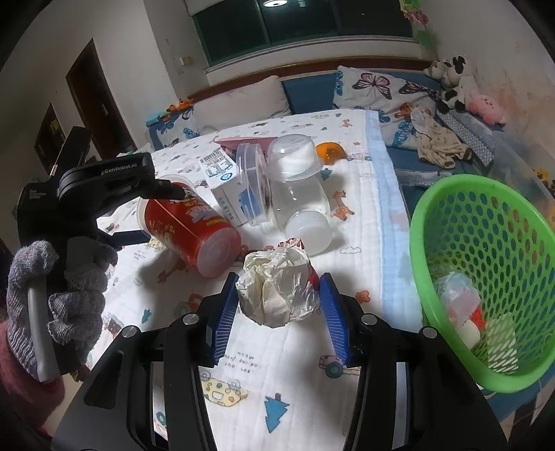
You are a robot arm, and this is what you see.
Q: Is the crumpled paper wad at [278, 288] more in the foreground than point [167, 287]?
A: Yes.
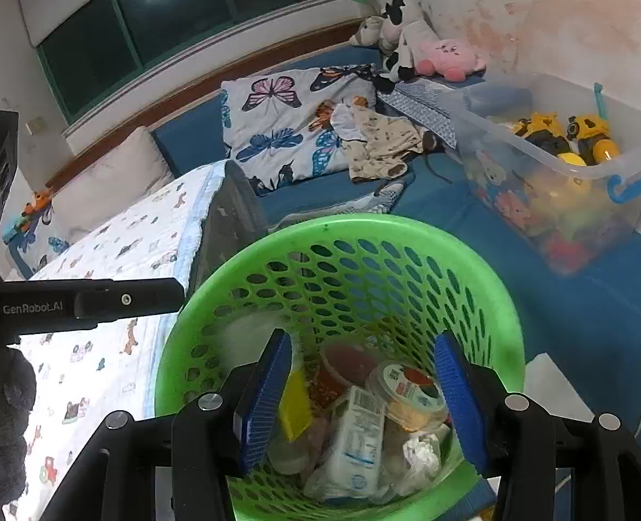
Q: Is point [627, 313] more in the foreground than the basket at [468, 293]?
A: No.
